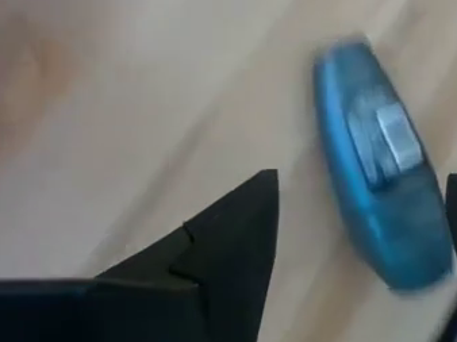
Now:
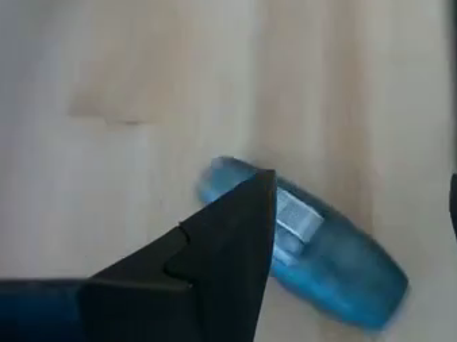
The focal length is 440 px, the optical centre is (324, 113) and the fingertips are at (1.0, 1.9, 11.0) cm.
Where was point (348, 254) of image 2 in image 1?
[424, 214]
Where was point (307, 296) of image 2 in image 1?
[361, 222]
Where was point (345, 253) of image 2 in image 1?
[422, 210]
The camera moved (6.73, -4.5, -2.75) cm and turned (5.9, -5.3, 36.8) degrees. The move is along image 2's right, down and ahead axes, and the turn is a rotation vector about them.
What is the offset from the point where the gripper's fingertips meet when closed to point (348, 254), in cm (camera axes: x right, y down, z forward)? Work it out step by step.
Same point in image 1: (424, 214)
Lens distortion: small
Corrected for the turn = (424, 214) rotated by (-5.9, 5.3, -36.8) degrees = (525, 165)
Parallax in x = 525 - 348 = 177 px
Pixels from centre = 525 - 324 = 201 px
Depth = (focal length * move right - pixels from centre * move ahead) / parallax = (440 * 6.73 - 201 * (-2.75)) / 177 = (2961.2 - (-552.75)) / 177 = 3513.95 / 177 = 19.9 cm
Right of the camera = (x - centre x) * depth / focal length = (348 - 324) * 19.9 / 440 = 1.1 cm
Down from the camera = (y - centre y) * depth / focal length = (254 - 113) * 19.9 / 440 = 6.4 cm
Offset = (right, down, depth) - fingertips = (1.1, 6.4, 19.9) - (1.0, 1.9, 11.0) = (0.1, 4.5, 8.9) cm
Would the fingertips close on that exact spot? no
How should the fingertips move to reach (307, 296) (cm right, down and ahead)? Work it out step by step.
Same point in image 1: (361, 222)
Lens distortion: small
Corrected for the turn = (361, 222) rotated by (-5.9, 5.3, -36.8) degrees = (477, 211)
Parallax in x = 477 - 307 = 170 px
Pixels from centre = 477 - 324 = 153 px
Depth = (focal length * move right - pixels from centre * move ahead) / parallax = (440 * 6.73 - 153 * (-2.75)) / 170 = (2961.2 - (-420.75)) / 170 = 3381.95 / 170 = 19.9 cm
Right of the camera = (x - centre x) * depth / focal length = (307 - 324) * 19.9 / 440 = -0.8 cm
Down from the camera = (y - centre y) * depth / focal length = (296 - 113) * 19.9 / 440 = 8.3 cm
Offset = (right, down, depth) - fingertips = (-0.8, 8.3, 19.9) - (1.0, 1.9, 11.0) = (-1.8, 6.4, 8.9) cm
Would the fingertips close on that exact spot? no
